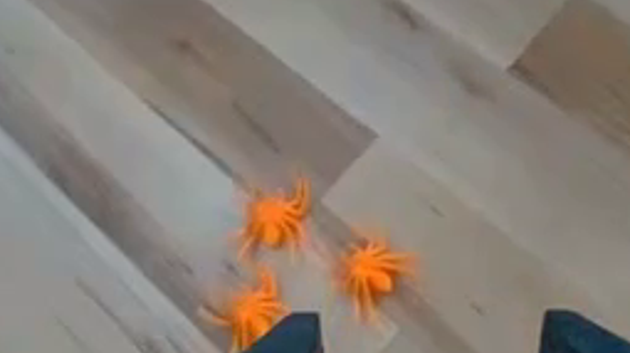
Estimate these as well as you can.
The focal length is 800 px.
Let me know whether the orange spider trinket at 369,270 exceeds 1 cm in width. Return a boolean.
true
